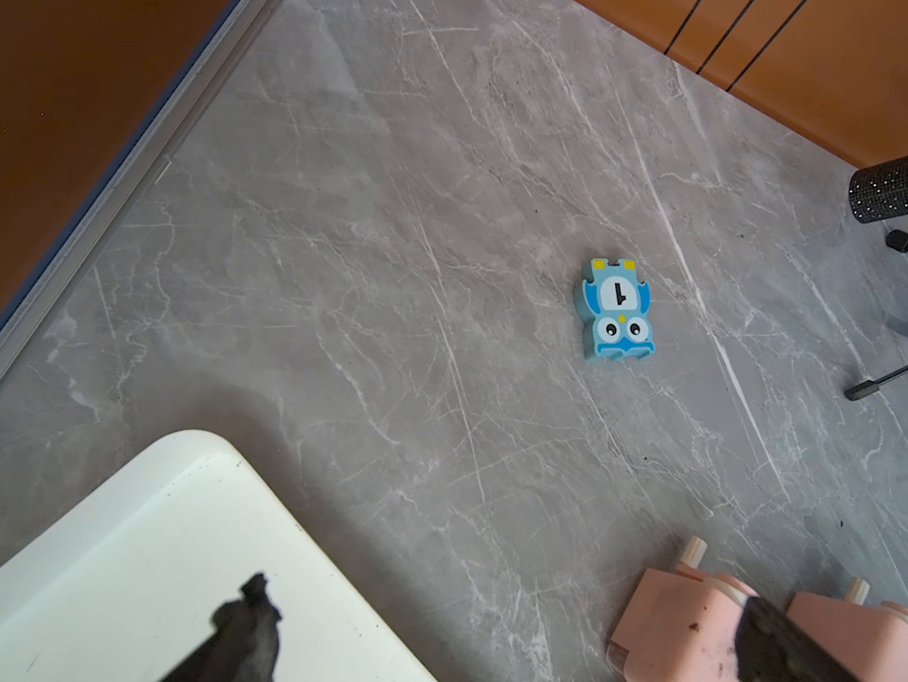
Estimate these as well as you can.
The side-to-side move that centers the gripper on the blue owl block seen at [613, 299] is 7.3 cm to the right.
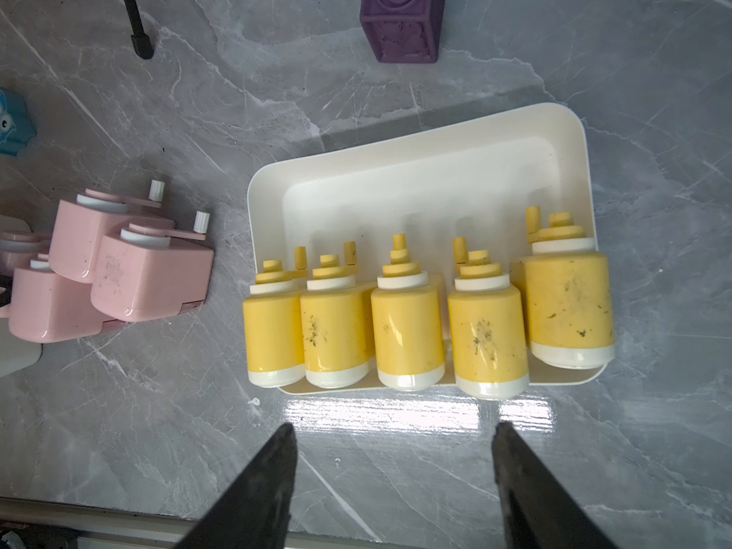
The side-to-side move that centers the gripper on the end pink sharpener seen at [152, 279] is 20.8 cm to the left.
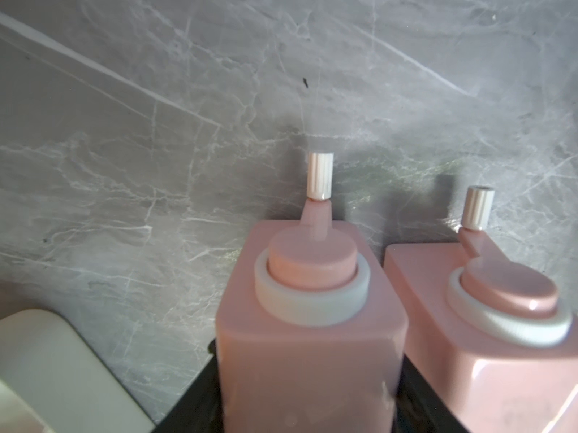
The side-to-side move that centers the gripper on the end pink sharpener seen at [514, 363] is 6.1 cm to the right.
